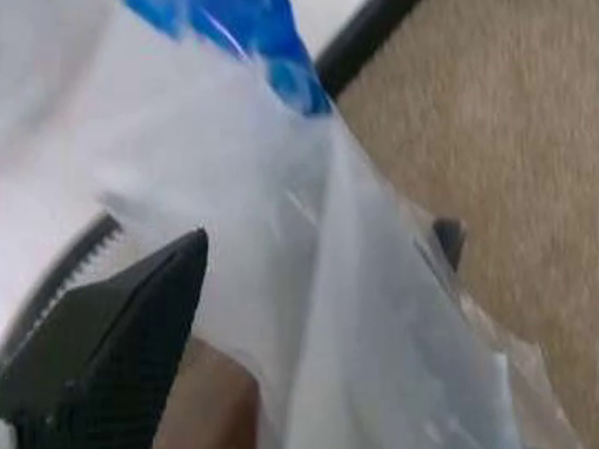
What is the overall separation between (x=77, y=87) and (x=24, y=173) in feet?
0.20

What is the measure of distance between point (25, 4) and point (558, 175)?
1.331ft

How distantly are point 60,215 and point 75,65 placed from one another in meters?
0.10

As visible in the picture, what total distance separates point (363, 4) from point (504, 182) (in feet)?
0.61

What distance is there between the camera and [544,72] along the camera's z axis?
489mm

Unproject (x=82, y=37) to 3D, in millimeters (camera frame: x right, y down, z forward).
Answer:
(-137, -90, 372)

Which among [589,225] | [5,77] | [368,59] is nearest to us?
[5,77]

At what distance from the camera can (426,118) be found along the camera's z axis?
20.35 inches

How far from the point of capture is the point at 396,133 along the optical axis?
20.66 inches

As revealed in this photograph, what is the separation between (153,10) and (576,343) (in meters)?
0.36

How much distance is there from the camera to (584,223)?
1.423ft

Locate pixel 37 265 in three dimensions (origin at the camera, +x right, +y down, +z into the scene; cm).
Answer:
(-19.9, 2.4, 44.7)

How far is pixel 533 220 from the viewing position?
450 mm

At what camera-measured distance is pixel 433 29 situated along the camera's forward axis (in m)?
0.55

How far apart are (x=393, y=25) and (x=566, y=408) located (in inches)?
12.75

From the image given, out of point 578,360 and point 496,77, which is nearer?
point 578,360

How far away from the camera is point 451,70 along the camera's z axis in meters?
0.52

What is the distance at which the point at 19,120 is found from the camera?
0.37m

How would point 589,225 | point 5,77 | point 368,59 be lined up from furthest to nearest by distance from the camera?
point 368,59, point 589,225, point 5,77

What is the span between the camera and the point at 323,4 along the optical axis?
49.0 centimetres

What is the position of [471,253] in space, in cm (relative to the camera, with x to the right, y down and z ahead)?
(15.1, 1.9, 46.1)

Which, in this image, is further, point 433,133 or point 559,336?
point 433,133

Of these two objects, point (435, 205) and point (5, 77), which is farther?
point (435, 205)
